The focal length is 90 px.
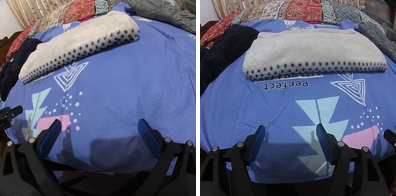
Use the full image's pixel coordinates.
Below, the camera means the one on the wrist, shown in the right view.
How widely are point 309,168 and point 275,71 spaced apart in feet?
0.677

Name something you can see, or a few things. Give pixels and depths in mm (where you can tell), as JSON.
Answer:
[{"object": "black garment", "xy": [218, 55], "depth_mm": 272}, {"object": "folded cream fleece garment", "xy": [310, 51], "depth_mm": 204}, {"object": "blue printed bedsheet", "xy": [244, 105], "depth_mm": 183}, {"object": "patterned red quilt", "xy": [297, 10]}, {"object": "grey quilted jacket", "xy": [383, 40]}]

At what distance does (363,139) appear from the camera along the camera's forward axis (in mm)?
127

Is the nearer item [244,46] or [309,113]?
[309,113]

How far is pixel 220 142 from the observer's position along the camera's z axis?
5.40 inches

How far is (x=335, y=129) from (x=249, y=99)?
0.188 metres

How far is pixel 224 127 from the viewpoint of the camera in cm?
15.6

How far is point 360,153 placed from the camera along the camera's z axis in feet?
0.195

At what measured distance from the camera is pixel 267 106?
18.1 centimetres

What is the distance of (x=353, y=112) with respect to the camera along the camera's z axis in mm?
160

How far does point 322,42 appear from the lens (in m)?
0.218

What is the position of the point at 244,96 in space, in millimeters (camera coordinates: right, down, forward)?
(-126, -5, 197)

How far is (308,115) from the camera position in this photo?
0.550 feet

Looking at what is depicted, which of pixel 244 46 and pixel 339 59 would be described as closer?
pixel 339 59

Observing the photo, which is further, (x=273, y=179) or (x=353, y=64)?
(x=353, y=64)

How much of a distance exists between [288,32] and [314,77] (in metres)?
0.250

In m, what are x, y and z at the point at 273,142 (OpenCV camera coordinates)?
(-0.041, 0.076, 0.140)

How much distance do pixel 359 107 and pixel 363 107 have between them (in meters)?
0.012
